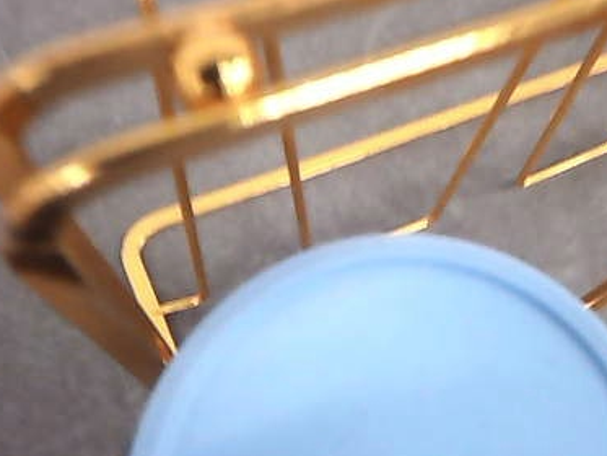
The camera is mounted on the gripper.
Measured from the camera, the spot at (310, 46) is 28.8 centimetres away.
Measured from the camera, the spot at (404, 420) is 7.9 centimetres away.
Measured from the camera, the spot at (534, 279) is 8.2 centimetres away.
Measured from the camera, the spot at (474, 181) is 26.4 centimetres away.
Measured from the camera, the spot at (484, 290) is 8.3 centimetres away.
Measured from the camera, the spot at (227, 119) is 8.1 centimetres away.
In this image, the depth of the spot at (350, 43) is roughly 28.8 centimetres.
